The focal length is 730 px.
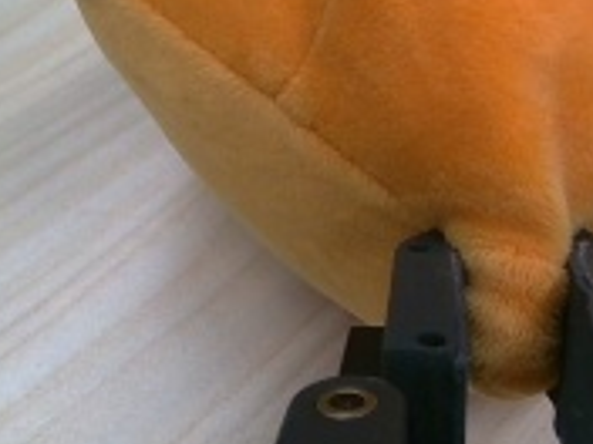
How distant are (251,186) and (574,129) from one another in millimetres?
47

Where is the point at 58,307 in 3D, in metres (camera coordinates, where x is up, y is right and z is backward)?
(-0.018, -0.048, -0.165)

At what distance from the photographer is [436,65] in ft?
0.329

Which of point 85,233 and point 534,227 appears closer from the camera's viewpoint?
point 534,227

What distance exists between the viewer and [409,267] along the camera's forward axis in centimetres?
8.9

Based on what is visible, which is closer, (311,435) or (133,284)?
(311,435)

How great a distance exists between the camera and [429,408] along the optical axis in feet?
0.244

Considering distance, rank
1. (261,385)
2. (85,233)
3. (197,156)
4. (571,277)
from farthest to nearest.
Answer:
(85,233) > (261,385) > (197,156) > (571,277)

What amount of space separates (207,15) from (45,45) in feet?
0.407

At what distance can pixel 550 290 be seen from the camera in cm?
8.9

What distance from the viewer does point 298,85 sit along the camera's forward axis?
0.306ft

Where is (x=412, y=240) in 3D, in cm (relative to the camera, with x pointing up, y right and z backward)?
(-0.2, 1.6, -9.6)

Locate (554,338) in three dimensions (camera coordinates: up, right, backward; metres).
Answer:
(-0.015, 0.033, -0.090)

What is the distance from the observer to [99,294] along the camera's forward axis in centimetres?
16.6

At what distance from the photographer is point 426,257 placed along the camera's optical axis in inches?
3.59

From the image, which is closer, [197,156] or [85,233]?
[197,156]

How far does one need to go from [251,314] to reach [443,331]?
9.0 cm

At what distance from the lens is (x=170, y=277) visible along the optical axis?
0.168 meters

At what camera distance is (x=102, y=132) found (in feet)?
0.623

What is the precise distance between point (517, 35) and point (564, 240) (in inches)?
1.14

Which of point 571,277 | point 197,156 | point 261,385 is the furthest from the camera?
point 261,385

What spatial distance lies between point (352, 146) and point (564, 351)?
38mm

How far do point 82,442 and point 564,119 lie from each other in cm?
11.1
